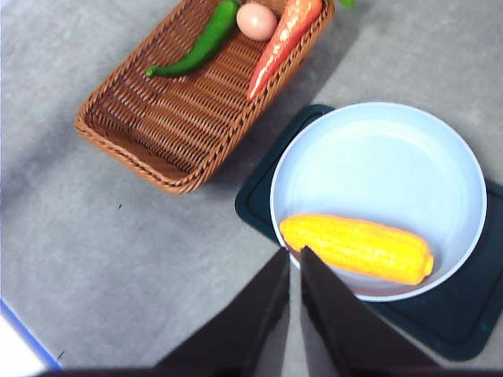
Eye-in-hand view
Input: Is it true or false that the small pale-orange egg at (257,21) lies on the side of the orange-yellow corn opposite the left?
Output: false
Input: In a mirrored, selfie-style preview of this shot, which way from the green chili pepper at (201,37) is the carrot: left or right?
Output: left
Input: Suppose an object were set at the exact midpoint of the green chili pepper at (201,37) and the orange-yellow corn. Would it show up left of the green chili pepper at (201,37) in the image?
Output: no
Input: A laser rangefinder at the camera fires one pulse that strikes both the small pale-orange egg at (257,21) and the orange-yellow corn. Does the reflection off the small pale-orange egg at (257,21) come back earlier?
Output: no
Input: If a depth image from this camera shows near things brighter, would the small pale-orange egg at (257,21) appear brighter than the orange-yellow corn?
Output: no
